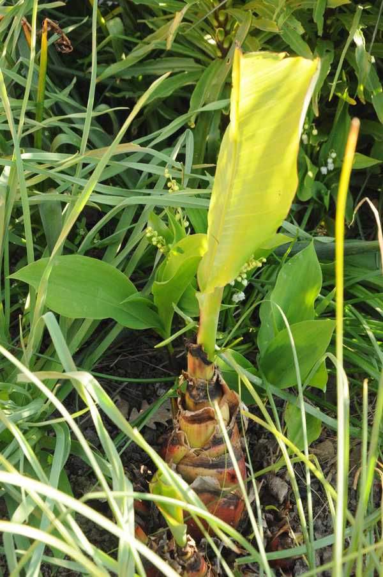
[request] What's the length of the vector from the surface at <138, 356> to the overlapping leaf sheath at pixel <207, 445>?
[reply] That's roughly 28.2 cm.
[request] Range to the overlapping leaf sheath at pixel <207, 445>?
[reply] Somewhere near 89.1 cm.
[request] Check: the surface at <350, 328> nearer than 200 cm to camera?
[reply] yes
